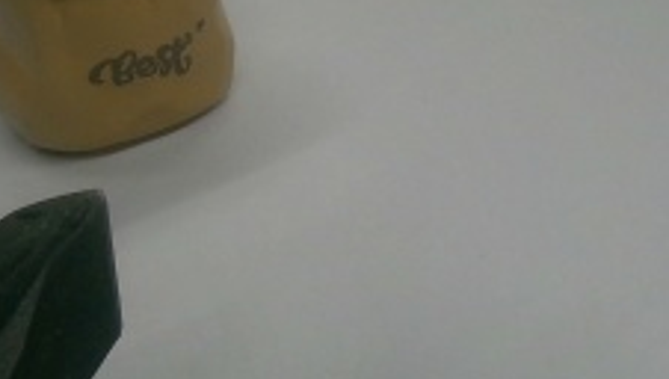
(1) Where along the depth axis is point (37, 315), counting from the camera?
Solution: about 7.0 centimetres
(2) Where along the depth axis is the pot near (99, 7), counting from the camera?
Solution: about 18.4 centimetres
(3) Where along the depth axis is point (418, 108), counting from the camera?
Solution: about 24.9 centimetres
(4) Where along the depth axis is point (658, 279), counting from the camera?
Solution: about 19.4 centimetres
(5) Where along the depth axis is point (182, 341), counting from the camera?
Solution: about 16.9 centimetres
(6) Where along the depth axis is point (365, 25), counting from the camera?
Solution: about 29.2 centimetres
